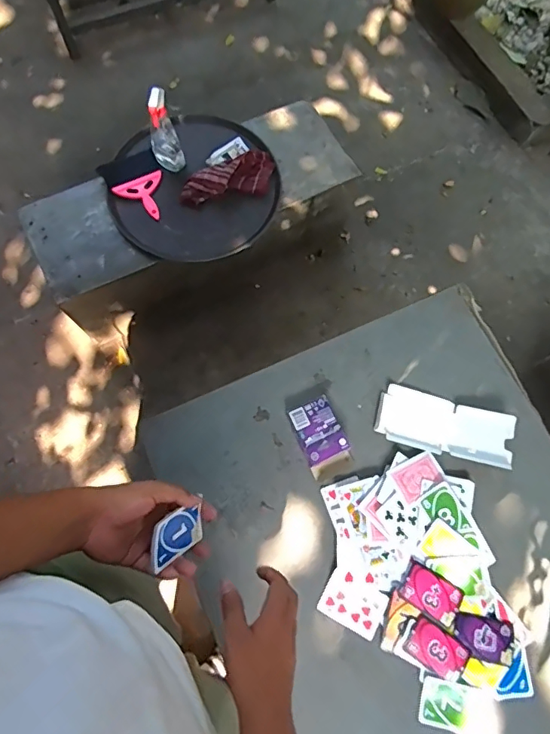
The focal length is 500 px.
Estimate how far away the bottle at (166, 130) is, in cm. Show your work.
Opposite edges: (152, 86), (178, 172)
Real size ≈ 22.4 cm
Size in pixels = √((178 − 152)² + (172 − 86)²) = 90 px
Depth = focal length × real size ÷ size in pixels = 500 × 22.4 ÷ 90 = 124.4 cm
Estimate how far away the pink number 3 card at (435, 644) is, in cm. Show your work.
Opposite edges: (408, 632), (462, 671)
Real size ≈ 9.4 cm
Size in pixels = √((462 − 408)² + (671 − 632)²) = 67 px
Depth = focal length × real size ÷ size in pixels = 500 × 9.4 ÷ 67 = 70.1 cm
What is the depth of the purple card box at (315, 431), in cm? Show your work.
Opposite edges: (304, 403), (334, 464)
Real size ≈ 10.7 cm
Size in pixels = √((334 − 304)² + (464 − 403)²) = 68 px
Depth = focal length × real size ÷ size in pixels = 500 × 10.7 ÷ 68 = 78.7 cm
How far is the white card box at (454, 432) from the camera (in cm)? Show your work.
Opposite edges: (379, 403), (513, 438)
Real size ≈ 22.5 cm
Size in pixels = √((513 − 379)² + (438 − 403)²) = 138 px
Depth = focal length × real size ÷ size in pixels = 500 × 22.5 ÷ 138 = 81.5 cm
